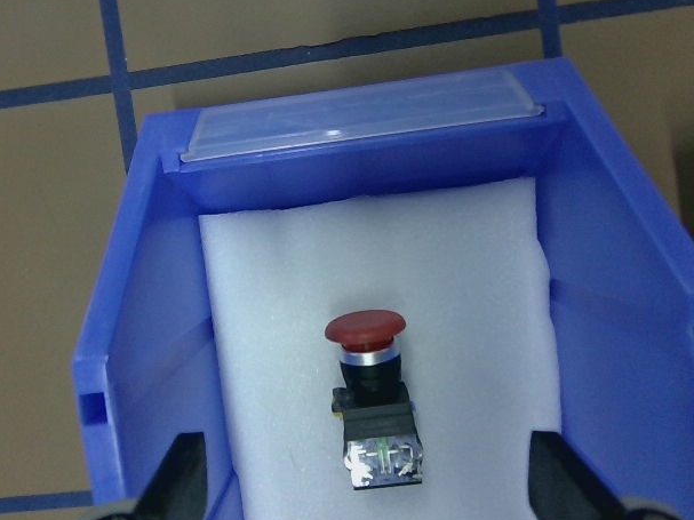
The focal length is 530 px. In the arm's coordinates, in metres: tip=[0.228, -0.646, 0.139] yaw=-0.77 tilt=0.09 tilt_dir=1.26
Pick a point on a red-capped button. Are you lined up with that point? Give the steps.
Red-capped button: at (367, 330)
Where the gripper would land: (367, 372)
Error right in the image ~ 0.000 m
Error up in the image ~ 0.020 m
Image right, in the arm's axes = (cos(yaw), sin(yaw)) = (cos(-0.77), sin(-0.77)) = (0.718, -0.696)
Image up, in the arm's axes = (-sin(yaw), cos(yaw)) = (0.696, 0.718)
Move = error right * image right + error up * image up = 0.000 * (0.718, -0.696) + 0.020 * (0.696, 0.718) = (0.014, 0.014) m
Goal = tip + move = (0.228, -0.646) + (0.014, 0.014) = (0.242, -0.632) m
Length of the move = sqrt(0.014**2 + 0.014**2) = 0.01980 m
Lined up (within 0.02 m)? 0.01980 < 0.02, so yes
